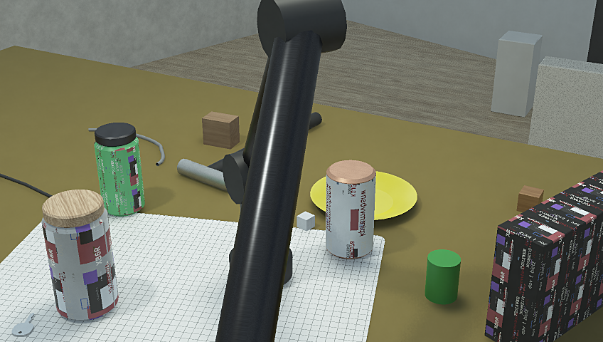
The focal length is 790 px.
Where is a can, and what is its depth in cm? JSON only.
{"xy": [350, 209], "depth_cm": 103.2}
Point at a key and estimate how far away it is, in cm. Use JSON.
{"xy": [23, 328], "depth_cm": 93.5}
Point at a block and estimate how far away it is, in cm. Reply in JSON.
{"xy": [306, 221], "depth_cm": 113.2}
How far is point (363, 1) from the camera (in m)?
5.24
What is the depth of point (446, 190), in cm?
125.4
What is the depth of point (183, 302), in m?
0.98
